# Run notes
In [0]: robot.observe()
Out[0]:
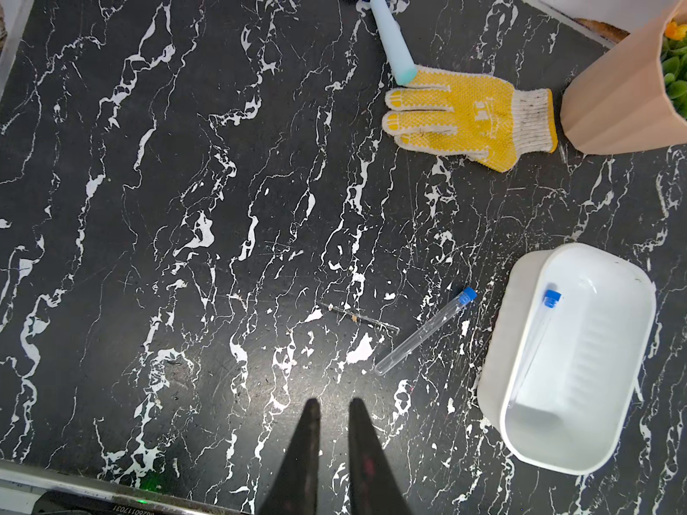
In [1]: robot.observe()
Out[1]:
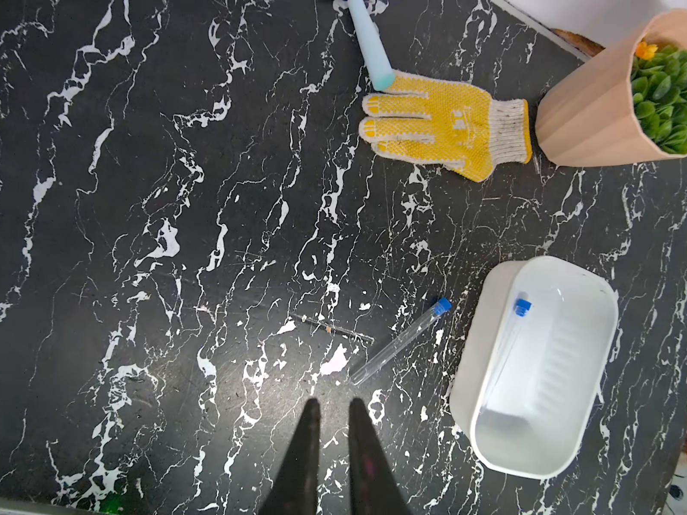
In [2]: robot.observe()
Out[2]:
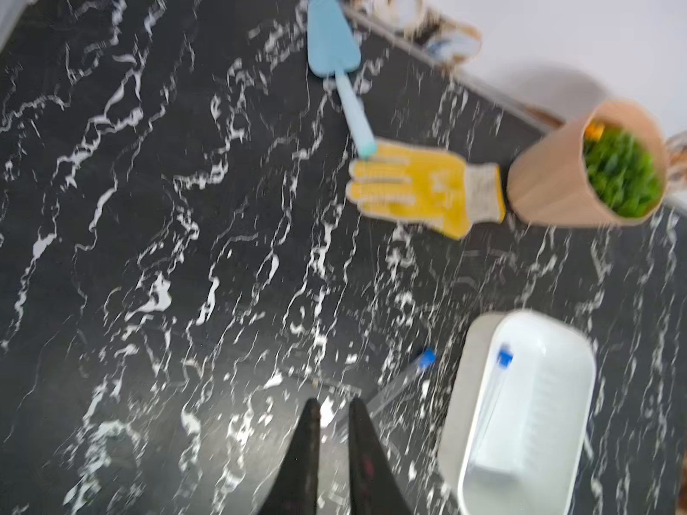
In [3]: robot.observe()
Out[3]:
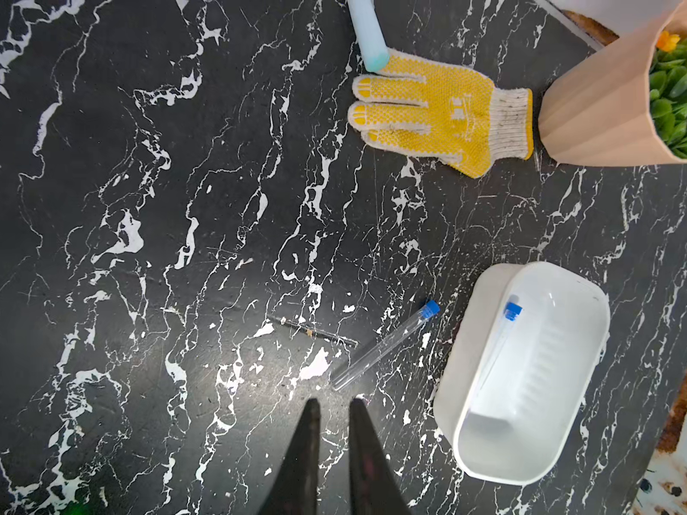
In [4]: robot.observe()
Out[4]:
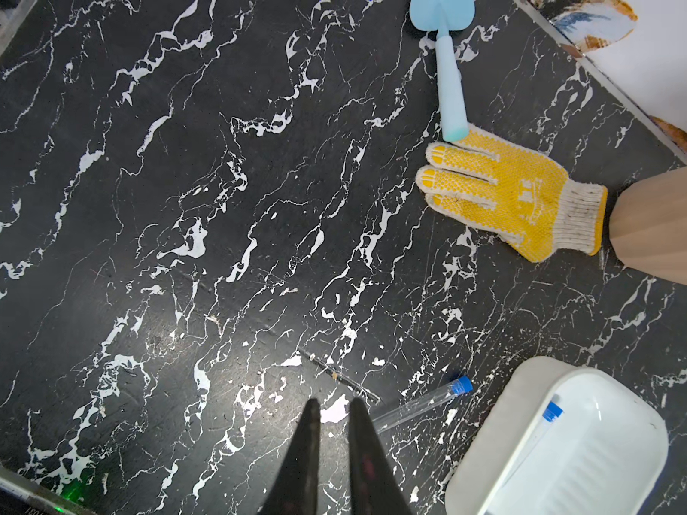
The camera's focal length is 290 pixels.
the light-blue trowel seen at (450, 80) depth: 300 millimeters.
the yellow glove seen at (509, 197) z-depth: 328 millimeters.
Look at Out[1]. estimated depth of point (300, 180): 337 millimeters.
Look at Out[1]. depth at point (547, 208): 419 millimeters.
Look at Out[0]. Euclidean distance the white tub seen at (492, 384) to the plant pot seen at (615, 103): 328 millimeters.
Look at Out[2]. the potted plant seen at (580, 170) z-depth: 320 millimeters.
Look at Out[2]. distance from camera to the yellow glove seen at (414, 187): 388 millimeters.
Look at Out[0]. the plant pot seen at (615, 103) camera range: 321 millimeters.
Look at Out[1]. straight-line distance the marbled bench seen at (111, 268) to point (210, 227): 107 millimeters.
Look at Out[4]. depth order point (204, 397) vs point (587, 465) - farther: Point (587, 465).
